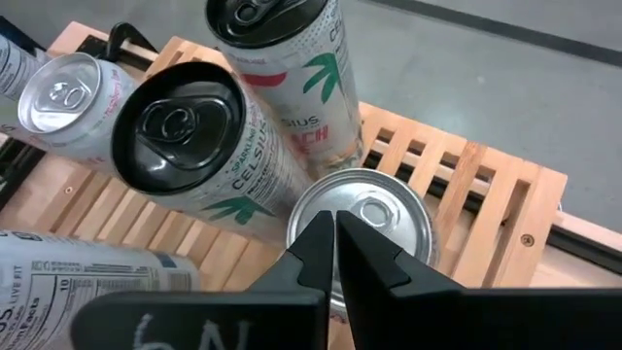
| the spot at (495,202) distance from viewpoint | 0.2 metres. |
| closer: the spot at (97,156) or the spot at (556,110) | The spot at (97,156). |
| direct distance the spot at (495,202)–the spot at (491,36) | 1.5 metres. |
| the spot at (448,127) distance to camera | 1.3 metres. |
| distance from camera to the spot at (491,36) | 1.4 metres. |
